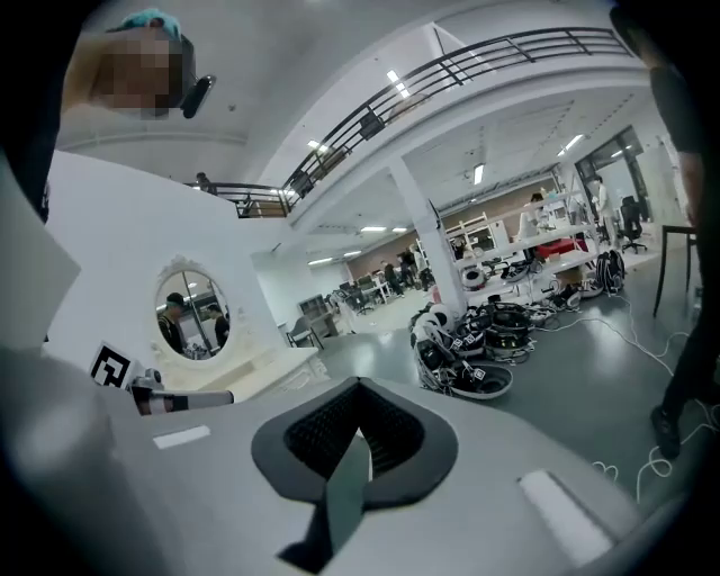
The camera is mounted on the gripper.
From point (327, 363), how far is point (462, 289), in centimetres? 224.9cm
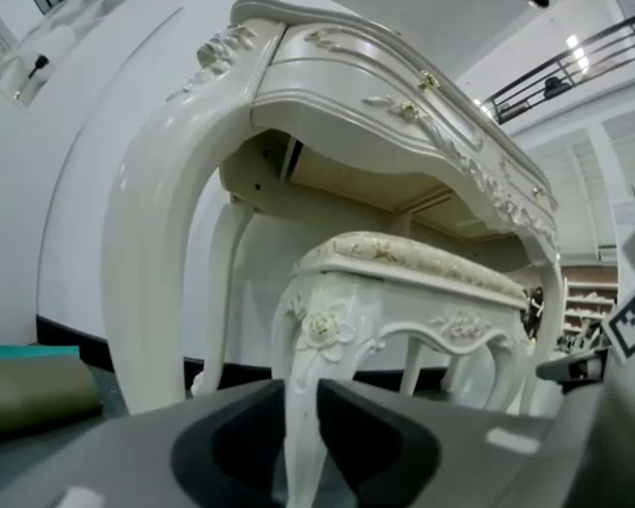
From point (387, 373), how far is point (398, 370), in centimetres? 5.1cm
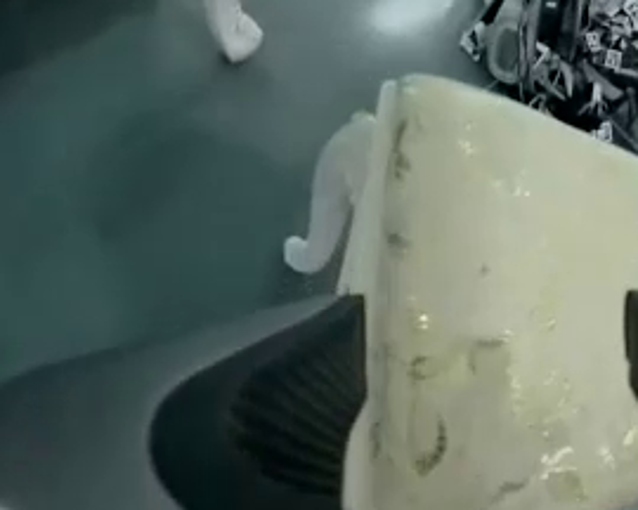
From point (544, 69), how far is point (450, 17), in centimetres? 37.6cm
